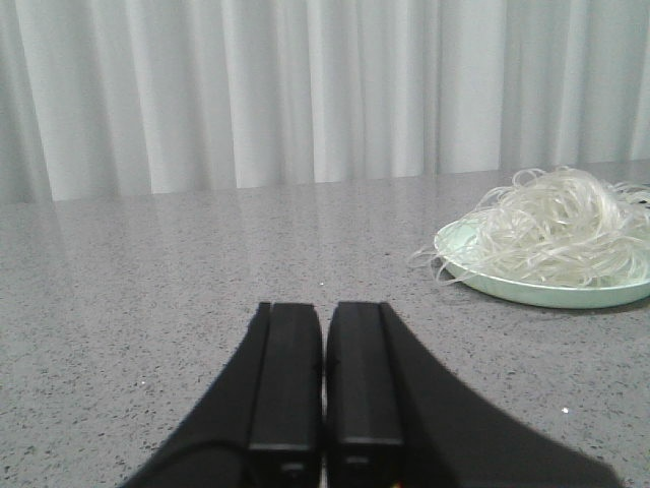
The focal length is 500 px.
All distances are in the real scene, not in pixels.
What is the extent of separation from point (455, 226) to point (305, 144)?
0.377 metres

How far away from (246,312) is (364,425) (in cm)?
31.1

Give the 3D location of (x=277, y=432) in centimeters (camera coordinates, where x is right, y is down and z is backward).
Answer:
(-0.7, 3.1, -7.3)

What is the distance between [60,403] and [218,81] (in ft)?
1.870

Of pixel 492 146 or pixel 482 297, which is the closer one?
pixel 482 297

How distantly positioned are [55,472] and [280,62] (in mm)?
643

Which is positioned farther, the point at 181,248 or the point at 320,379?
the point at 181,248

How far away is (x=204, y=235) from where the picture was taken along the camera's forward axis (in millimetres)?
571

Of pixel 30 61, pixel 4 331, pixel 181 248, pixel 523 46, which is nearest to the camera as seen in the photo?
pixel 4 331

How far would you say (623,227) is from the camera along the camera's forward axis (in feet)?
1.189

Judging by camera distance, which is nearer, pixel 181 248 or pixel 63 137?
pixel 181 248

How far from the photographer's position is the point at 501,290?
364 mm

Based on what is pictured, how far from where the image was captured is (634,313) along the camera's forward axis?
34.4cm

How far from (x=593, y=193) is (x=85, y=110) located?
2.301 ft

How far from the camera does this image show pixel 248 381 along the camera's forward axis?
0.272 feet

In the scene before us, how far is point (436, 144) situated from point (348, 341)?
77.0cm

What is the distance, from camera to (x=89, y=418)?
27.1 centimetres

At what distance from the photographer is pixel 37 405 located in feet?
0.936

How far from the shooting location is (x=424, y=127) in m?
0.811

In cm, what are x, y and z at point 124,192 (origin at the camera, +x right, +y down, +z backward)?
(-32.3, -4.6, -80.4)

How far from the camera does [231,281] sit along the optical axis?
441 millimetres

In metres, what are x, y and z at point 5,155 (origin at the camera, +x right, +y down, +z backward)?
(-0.493, -0.102, -0.774)

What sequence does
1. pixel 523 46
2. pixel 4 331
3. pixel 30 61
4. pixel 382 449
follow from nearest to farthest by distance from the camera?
pixel 382 449
pixel 4 331
pixel 30 61
pixel 523 46
